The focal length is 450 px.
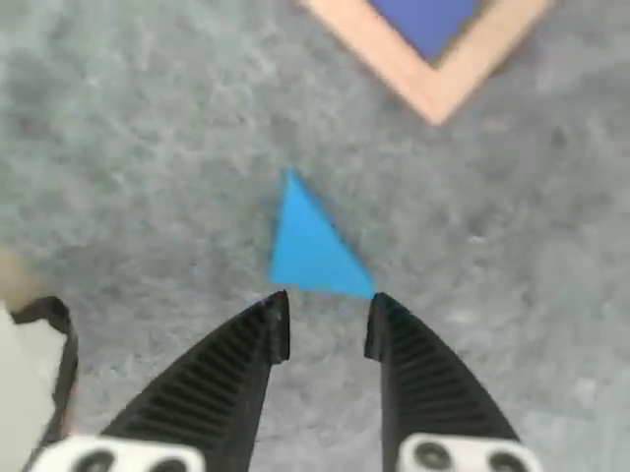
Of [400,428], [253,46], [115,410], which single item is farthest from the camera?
[115,410]

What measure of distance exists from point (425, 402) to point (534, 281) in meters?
0.09

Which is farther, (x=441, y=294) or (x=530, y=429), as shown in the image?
(x=530, y=429)

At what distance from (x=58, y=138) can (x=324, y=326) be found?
0.10 metres

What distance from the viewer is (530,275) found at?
0.517ft

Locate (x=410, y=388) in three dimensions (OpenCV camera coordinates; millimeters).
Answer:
(20, 32, 91)

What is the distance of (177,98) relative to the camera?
0.391ft

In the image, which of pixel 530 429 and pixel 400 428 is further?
pixel 530 429

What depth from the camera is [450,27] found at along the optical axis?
4.54 inches

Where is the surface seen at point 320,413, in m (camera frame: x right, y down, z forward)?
(0.004, 0.070, 0.172)

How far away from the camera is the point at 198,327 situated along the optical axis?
0.491 ft

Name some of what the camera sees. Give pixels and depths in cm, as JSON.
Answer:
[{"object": "blue triangle", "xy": [310, 247], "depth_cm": 13.7}, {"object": "mostly filled wooden tray", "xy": [442, 84], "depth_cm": 11.9}]

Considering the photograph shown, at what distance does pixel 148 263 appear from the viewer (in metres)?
0.14

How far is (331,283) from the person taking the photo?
144 mm

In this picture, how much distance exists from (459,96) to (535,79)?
0.03 m

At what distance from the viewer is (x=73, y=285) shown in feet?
0.45

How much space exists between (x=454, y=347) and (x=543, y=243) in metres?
0.05

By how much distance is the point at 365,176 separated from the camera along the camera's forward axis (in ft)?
0.44
